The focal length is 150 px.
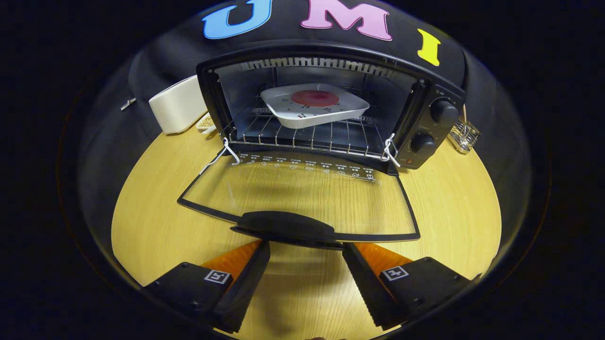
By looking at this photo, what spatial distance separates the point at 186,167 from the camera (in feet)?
0.789

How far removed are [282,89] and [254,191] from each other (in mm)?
194

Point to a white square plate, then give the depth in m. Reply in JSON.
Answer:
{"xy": [314, 111], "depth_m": 0.186}

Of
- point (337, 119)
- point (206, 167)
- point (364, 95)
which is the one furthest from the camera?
point (364, 95)

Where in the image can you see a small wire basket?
(464,134)

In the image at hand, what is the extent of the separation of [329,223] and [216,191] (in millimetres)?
172

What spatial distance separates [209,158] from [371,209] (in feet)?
0.965

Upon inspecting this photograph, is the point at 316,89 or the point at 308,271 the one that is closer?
the point at 308,271

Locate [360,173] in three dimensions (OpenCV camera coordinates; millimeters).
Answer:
(82, -5, 227)

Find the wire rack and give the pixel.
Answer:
(283, 137)

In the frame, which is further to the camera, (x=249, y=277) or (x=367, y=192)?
(x=367, y=192)

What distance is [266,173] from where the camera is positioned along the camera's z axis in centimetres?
22.8

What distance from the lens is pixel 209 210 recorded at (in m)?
0.156

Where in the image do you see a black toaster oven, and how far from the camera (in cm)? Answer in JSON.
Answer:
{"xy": [425, 123], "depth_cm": 13.9}

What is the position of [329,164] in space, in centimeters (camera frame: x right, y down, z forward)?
(3.6, -2.1, 23.8)

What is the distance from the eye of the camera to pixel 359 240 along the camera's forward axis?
13.9 cm

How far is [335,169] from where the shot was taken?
0.233 m

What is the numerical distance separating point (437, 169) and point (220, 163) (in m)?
0.428

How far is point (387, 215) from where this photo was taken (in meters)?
0.187

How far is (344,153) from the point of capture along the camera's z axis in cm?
19.8

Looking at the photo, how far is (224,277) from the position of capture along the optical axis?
6.0 centimetres

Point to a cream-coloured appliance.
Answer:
(178,105)
